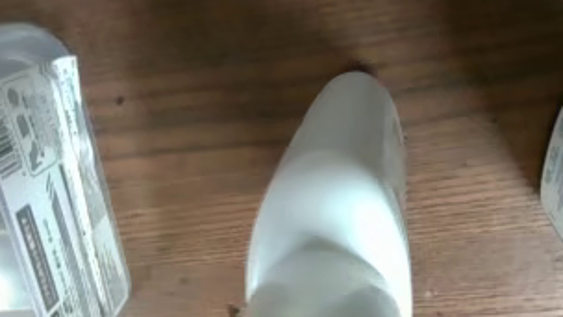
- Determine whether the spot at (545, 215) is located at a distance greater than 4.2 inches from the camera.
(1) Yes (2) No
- (1) Yes
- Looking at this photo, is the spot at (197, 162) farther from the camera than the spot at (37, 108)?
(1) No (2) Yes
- (2) Yes
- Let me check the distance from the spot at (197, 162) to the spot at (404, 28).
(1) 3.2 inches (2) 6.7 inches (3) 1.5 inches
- (1) 3.2 inches
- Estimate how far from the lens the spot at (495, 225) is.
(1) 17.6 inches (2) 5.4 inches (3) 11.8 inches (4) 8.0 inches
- (4) 8.0 inches
